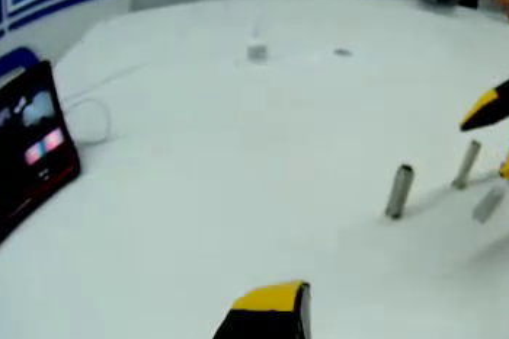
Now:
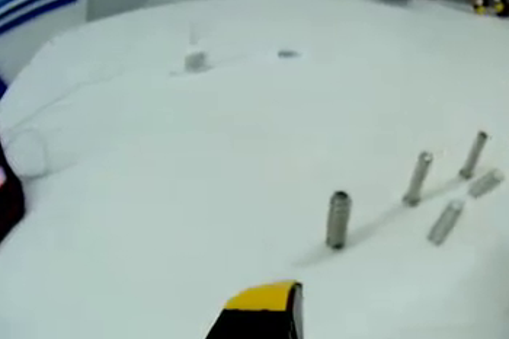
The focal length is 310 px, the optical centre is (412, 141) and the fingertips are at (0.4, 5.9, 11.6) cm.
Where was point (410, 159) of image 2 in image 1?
[458, 150]
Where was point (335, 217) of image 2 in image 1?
[398, 188]
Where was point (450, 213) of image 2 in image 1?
[491, 198]
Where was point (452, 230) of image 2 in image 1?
[494, 212]
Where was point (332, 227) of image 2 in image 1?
[394, 197]
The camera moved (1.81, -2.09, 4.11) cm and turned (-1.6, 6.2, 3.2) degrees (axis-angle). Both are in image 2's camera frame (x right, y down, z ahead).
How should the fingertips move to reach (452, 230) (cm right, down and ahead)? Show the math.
Match in image 1: (494, 212)
Lens distortion: small
With the camera's turn undone = (494, 212) rotated by (1.6, -6.2, -3.2) degrees = (462, 198)
Disparity in y = 198 − 230 = -32 px
Pixels from centre = 198 − 141 = 57 px
Depth = (focal length × move down − pixels from centre × move ahead) / disparity = (310 × (-2.09) − 57 × 4.11) / (-32) = (-647.9 − 234.27) / (-32) = -882.17 / (-32) = 27.6 cm
Right of the camera ≈ 3.7 cm
Down from the camera ≈ 8.3 cm
Offset = (right, down, depth) − fingertips = (3.7, 8.3, 27.6) − (0.4, 5.9, 11.6) = (3.3, 2.4, 16.0) cm
If I closed now, would that point be between the fingertips? no
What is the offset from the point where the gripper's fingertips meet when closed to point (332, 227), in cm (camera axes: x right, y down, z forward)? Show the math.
Match in image 1: (394, 197)
Lens distortion: too large to triangulate
Depth ≈ 21.8 cm
Right of the camera ≈ -5.9 cm
Down from the camera ≈ 6.4 cm
Offset = (right, down, depth) − fingertips = (-5.9, 6.4, 21.8) − (0.4, 5.9, 11.6) = (-6.3, 0.5, 10.2) cm
If I closed now, would that point be between the fingertips? no
